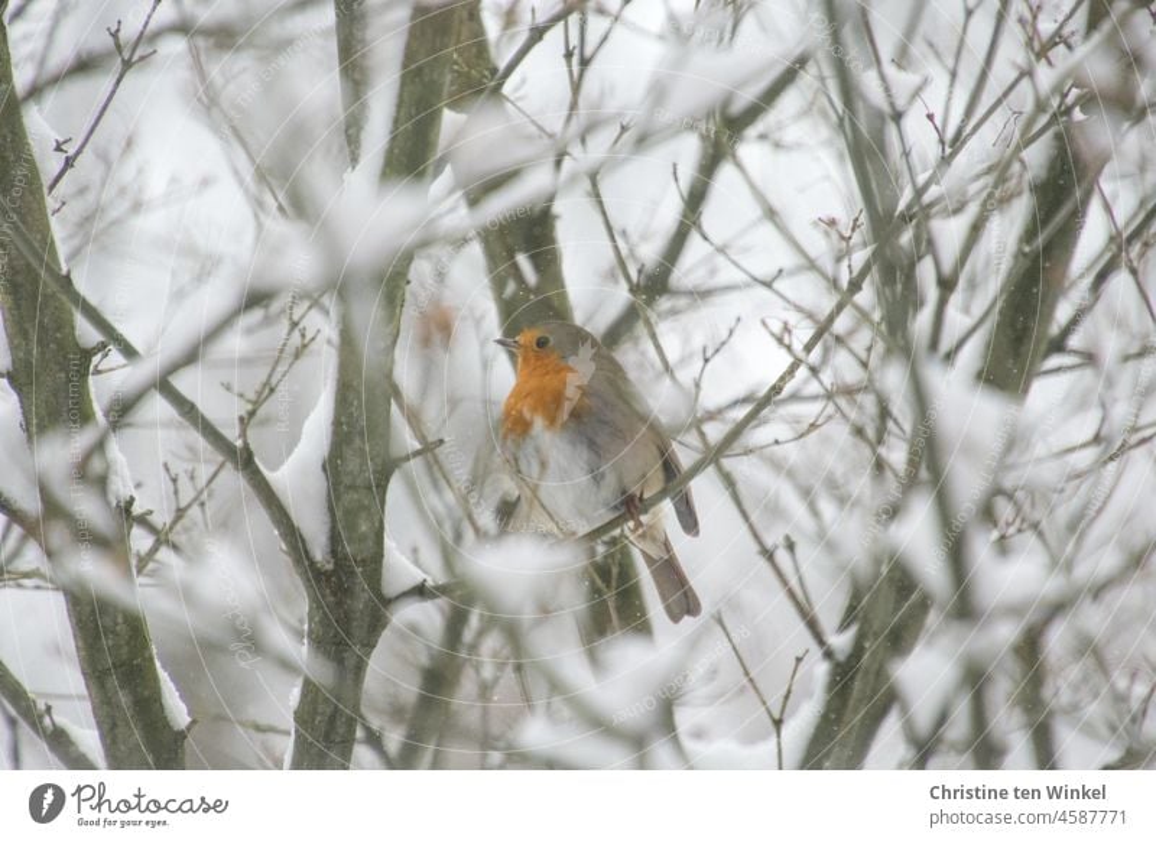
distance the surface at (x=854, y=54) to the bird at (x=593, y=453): 0.189 meters.
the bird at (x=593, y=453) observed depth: 0.613 meters.
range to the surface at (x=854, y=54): 0.609 meters.
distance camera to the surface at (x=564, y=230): 0.616 meters.
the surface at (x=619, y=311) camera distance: 0.608 meters.
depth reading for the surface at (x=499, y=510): 0.629 meters.
